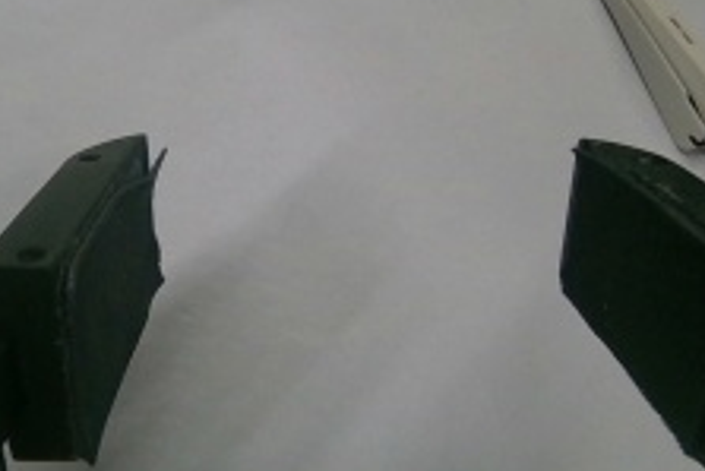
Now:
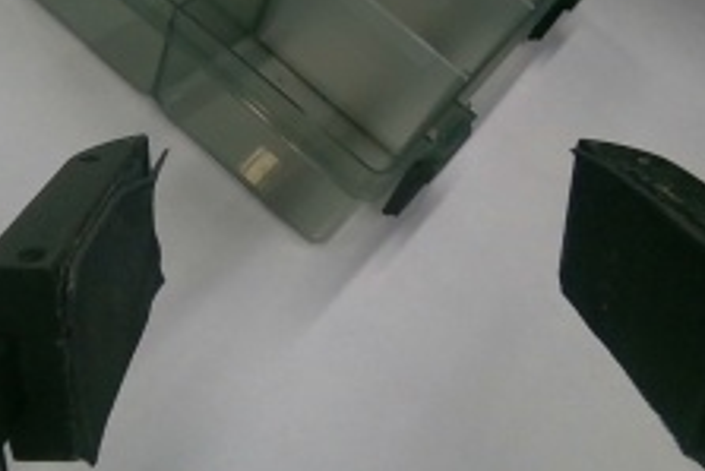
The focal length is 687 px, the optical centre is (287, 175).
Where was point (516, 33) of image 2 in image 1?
out of view
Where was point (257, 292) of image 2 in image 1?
out of view
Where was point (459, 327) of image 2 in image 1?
[422, 1]
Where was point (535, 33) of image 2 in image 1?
out of view
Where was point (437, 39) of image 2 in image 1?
out of view
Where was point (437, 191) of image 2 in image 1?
out of view
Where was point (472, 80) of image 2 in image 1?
out of view
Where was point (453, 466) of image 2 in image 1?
[406, 98]
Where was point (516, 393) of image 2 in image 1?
[477, 58]
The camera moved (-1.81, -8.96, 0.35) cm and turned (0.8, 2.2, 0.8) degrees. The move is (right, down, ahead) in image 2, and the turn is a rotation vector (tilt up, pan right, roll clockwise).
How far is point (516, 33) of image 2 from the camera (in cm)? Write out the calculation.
In image 1: out of view, so can't triangulate
Estimated depth ≈ 20.4 cm
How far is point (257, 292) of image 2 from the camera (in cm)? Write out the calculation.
In image 1: out of view, so can't triangulate
Estimated depth ≈ 17.7 cm
